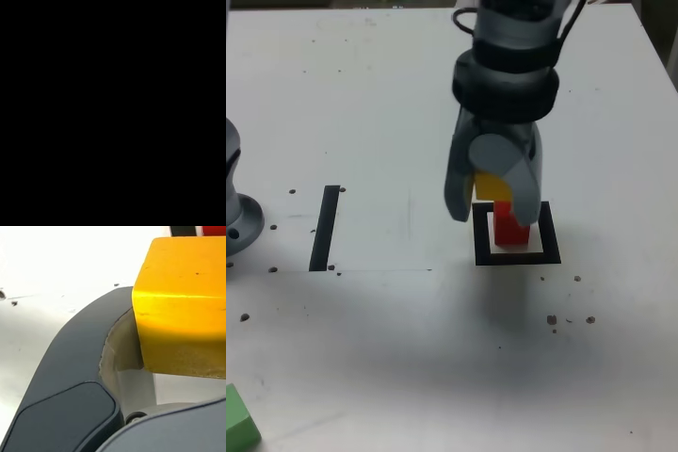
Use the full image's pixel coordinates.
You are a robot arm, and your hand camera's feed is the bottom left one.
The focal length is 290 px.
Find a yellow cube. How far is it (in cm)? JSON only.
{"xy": [199, 307], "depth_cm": 9.0}
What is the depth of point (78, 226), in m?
0.22
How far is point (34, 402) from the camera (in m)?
0.07
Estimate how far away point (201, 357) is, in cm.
10.2
